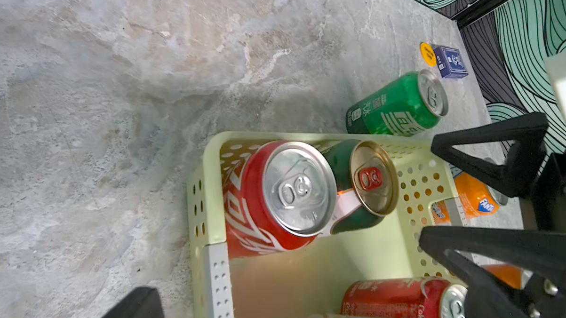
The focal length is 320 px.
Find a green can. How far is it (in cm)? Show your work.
Position in the image: (410, 104)
Endpoints: (382, 87), (411, 135)
Apparent size = √((411 − 382)² + (135 − 87)²) = 56 px
Actual size ≈ 6.1 cm
Distance = focal length × actual size / apparent size = 320 × 6.1 / 56 = 34.9 cm
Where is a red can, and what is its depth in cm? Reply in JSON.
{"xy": [426, 302], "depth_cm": 24.2}
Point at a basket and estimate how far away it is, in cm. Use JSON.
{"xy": [253, 296], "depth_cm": 26.5}
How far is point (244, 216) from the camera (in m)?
0.185
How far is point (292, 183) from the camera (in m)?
0.190
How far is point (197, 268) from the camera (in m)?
0.227
